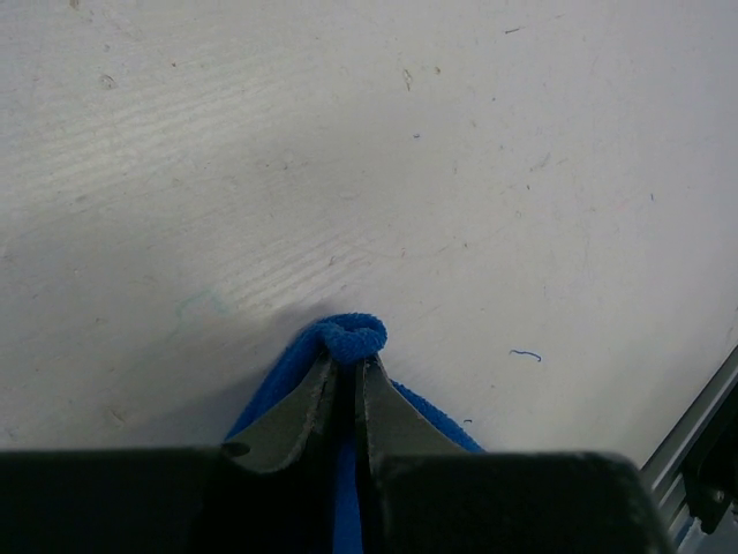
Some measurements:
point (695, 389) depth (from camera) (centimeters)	32.7
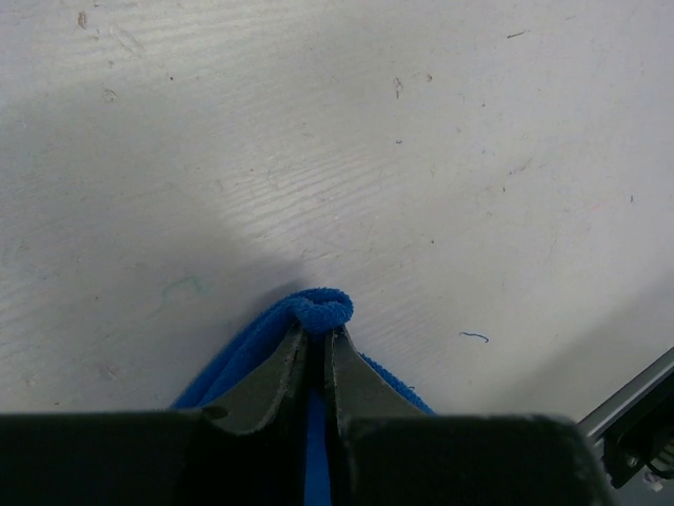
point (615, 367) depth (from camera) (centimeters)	30.8
